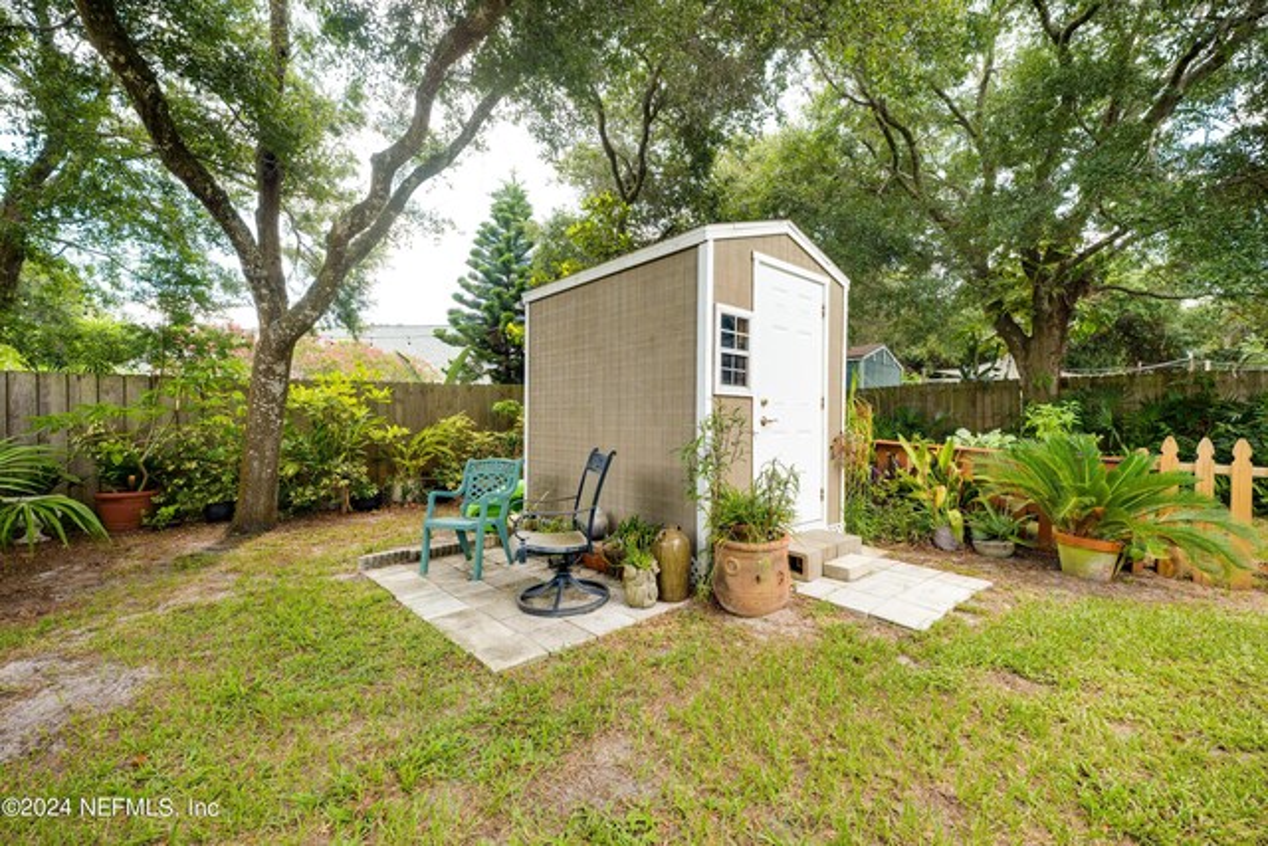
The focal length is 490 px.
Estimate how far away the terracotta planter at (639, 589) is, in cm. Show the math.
Opposite edges: (639, 567), (639, 609)
True span ≈ 28.2 cm
Apparent span = 609 - 567 = 42 px
Distance = focal length · true span / apparent span = 490 · 28.2 / 42 = 329.0 cm
